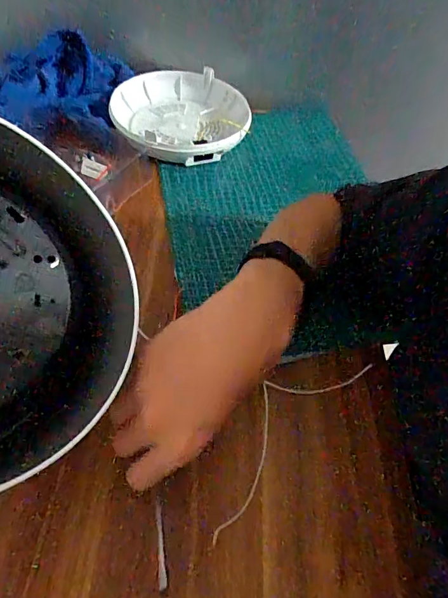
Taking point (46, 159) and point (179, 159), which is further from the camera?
point (179, 159)

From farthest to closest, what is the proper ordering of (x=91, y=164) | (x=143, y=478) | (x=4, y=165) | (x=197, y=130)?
1. (x=197, y=130)
2. (x=91, y=164)
3. (x=143, y=478)
4. (x=4, y=165)

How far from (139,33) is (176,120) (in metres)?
0.158

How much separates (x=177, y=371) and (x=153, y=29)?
0.598 m

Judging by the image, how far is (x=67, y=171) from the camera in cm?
25.2

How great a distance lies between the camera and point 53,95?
57.8 cm

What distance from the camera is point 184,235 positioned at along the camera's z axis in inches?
19.26

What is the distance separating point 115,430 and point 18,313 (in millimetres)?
109

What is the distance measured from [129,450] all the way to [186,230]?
28.5 centimetres

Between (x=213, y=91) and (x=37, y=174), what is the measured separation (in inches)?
19.22

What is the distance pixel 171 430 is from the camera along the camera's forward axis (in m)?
0.254

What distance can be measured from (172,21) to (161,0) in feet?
0.213

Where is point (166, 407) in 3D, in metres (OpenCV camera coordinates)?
(-0.036, 0.069, 0.256)

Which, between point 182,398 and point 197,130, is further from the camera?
point 197,130

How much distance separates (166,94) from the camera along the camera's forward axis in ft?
2.177

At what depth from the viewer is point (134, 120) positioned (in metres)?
0.612

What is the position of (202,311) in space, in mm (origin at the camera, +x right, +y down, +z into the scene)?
(-14, 8, 272)

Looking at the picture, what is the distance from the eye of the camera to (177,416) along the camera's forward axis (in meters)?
0.257

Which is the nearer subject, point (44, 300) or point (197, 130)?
point (44, 300)

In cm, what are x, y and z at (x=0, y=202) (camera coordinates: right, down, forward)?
(-13.6, -5.9, 24.7)

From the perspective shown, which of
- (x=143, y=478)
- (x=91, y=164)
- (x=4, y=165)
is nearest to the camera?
(x=4, y=165)

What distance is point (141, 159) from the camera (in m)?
0.558

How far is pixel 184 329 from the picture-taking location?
269 mm
